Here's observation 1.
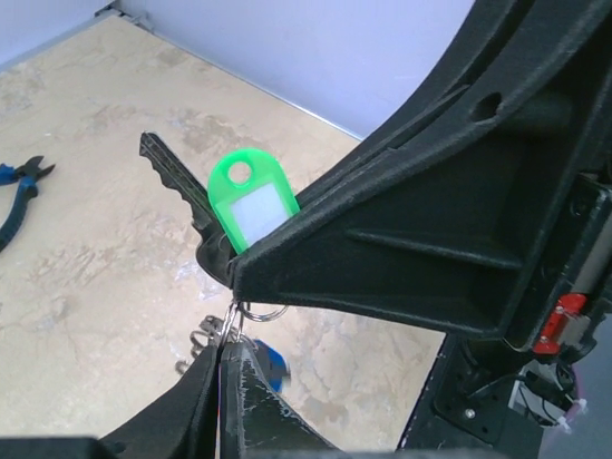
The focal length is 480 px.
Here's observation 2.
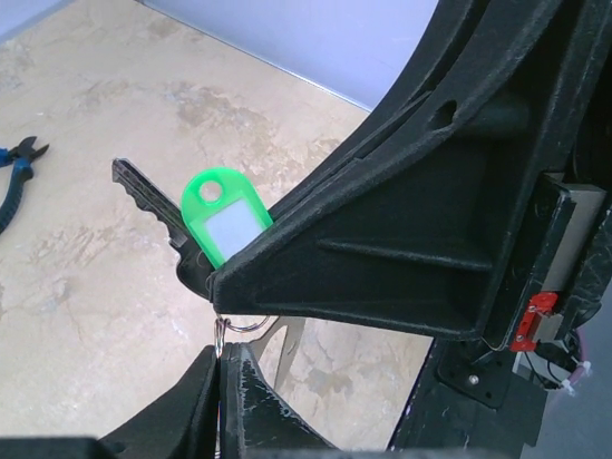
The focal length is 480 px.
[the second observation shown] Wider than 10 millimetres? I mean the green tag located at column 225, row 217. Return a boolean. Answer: True
